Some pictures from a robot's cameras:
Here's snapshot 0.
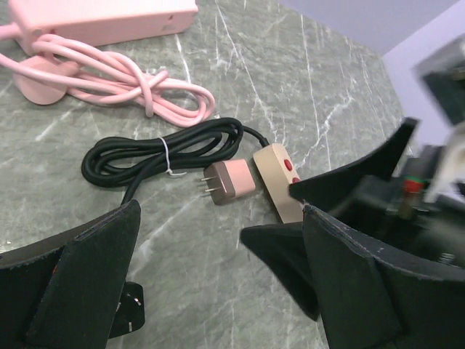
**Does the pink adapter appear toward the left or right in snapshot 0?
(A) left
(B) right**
(A) left

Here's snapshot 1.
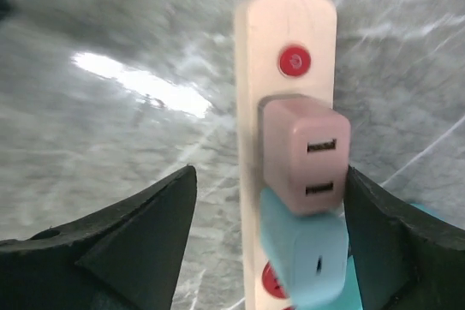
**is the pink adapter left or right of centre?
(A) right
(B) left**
(A) right

